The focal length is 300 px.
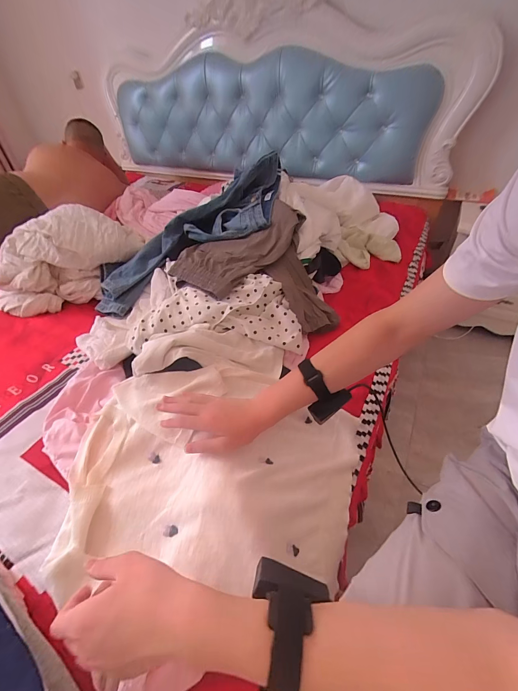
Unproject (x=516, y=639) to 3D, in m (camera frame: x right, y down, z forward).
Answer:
(0.184, 0.210, 0.217)

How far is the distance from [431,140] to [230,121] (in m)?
0.89

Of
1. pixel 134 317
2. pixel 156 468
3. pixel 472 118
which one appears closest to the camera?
pixel 156 468

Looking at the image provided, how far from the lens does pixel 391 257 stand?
3.384ft

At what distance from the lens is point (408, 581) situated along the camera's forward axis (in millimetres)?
299

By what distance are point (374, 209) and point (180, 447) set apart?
1.13 meters

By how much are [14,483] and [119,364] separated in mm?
279

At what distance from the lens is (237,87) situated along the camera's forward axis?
1.45m

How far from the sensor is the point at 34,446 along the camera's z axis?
0.56m

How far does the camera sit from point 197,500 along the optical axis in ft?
1.40

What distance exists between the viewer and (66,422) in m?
0.55

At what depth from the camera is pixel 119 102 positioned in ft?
5.87

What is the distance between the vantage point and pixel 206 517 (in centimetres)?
41.6

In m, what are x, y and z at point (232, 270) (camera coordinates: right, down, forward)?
(-0.063, -0.178, 0.720)

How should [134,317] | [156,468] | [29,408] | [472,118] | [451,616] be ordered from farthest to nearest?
[472,118] > [134,317] > [29,408] > [156,468] > [451,616]

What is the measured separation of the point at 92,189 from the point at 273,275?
1.34 metres

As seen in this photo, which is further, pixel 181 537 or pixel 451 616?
pixel 181 537

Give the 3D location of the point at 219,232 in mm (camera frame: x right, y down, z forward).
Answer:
(-113, -324, 875)

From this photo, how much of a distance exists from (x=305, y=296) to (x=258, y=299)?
0.501ft

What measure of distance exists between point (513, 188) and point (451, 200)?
4.425ft

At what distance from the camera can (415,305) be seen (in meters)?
0.40

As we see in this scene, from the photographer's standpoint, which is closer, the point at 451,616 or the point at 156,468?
the point at 451,616

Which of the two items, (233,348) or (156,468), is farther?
(233,348)
